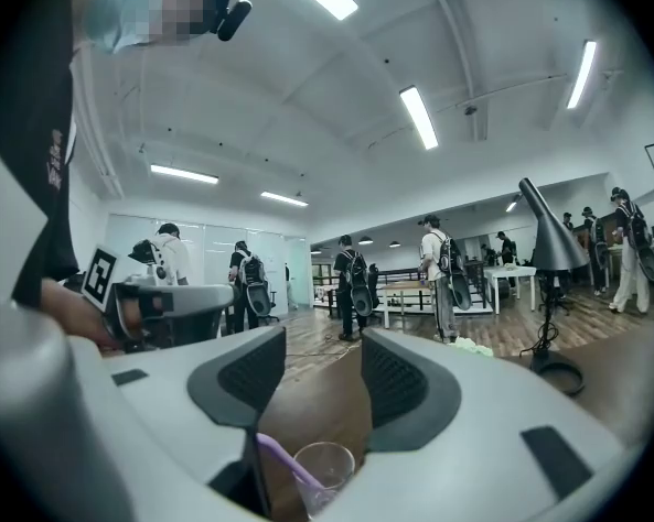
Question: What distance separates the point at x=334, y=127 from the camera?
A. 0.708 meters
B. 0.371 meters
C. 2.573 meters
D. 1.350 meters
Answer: C.

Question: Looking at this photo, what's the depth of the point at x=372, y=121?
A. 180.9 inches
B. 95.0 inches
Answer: B.

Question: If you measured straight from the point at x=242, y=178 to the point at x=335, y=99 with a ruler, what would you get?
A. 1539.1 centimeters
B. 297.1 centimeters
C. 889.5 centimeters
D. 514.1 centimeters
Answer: B.

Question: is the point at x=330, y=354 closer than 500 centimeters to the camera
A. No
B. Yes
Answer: B.

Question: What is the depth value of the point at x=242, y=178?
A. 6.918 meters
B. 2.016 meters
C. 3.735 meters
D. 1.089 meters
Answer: C.

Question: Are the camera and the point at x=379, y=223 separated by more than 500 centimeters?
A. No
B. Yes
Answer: A.

